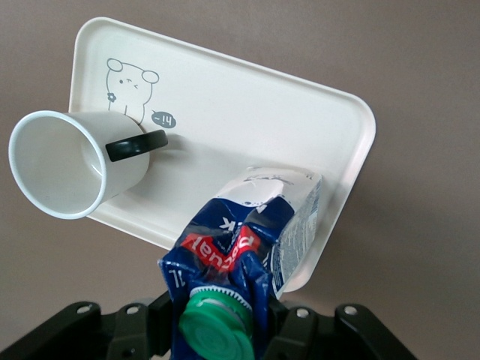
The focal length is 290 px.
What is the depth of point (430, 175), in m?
0.27
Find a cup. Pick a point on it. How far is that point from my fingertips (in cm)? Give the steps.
Where the fingertips would meet: at (222, 286), depth ≈ 16.4 cm
Cup: at (71, 164), depth ≈ 30.7 cm
Ahead = object depth - fingertip depth = 30.7 - 16.4 = 14.3 cm
Right of the fingertips ≈ -17.0 cm
Down from the fingertips ≈ -7.7 cm
Distance = √(ahead² + right² + down²) = √(14.3² + (-17.0)² + (-7.7)²) = 23.5 cm
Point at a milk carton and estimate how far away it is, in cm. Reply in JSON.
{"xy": [250, 240], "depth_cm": 14.2}
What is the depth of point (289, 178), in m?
0.24
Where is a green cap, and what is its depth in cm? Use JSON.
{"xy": [215, 330], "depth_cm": 11.4}
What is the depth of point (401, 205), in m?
0.28
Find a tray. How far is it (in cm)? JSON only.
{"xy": [247, 127], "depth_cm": 29.0}
